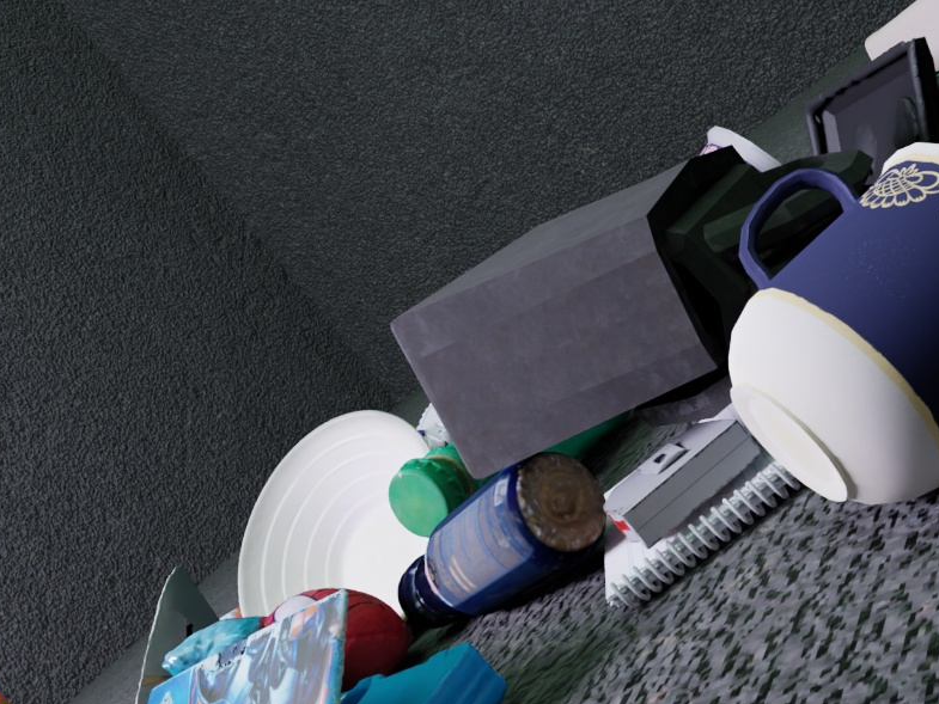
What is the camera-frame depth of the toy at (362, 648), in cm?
60.3
